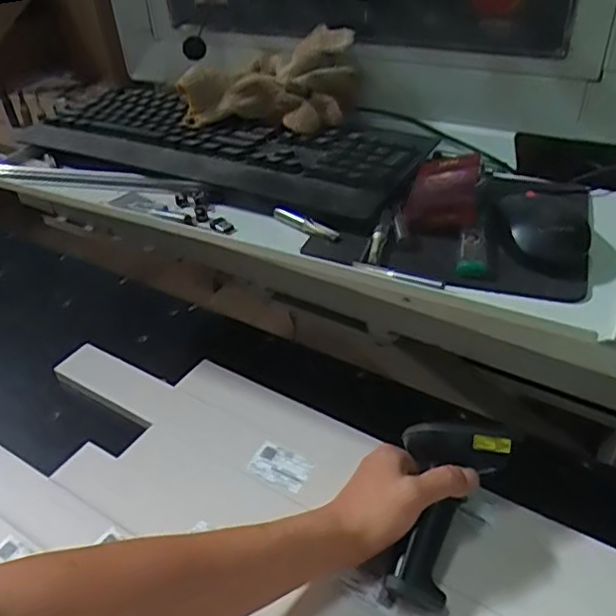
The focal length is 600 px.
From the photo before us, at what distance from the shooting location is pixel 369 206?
49.2 centimetres

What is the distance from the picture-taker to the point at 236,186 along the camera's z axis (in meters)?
0.547

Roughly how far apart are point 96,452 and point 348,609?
11.83 inches

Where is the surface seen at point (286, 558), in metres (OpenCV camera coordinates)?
(-0.015, 0.174, 0.418)

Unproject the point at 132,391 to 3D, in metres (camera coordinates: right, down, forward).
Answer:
(-0.201, 0.096, 0.687)

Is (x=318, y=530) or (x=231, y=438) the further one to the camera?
(x=231, y=438)

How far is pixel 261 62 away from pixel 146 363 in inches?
14.91

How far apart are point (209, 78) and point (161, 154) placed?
0.285 ft

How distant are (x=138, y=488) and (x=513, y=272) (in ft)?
1.365

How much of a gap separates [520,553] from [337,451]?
0.181m

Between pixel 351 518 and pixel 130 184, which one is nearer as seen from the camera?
pixel 351 518

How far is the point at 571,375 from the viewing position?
2.993 feet

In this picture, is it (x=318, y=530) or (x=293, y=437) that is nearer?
(x=318, y=530)

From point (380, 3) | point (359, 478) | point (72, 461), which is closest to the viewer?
point (359, 478)

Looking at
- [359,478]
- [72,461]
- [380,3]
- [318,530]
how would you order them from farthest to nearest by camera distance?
[72,461] > [380,3] > [359,478] > [318,530]

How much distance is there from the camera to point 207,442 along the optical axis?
635mm

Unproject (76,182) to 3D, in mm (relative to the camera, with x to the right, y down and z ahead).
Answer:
(-252, -136, 654)

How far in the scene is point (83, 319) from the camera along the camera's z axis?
32.19 inches

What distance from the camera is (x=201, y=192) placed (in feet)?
1.813

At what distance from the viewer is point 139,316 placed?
80.4cm

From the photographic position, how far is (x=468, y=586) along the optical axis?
0.479 meters

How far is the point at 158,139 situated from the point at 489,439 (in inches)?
16.48

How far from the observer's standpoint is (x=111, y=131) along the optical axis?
0.676 meters
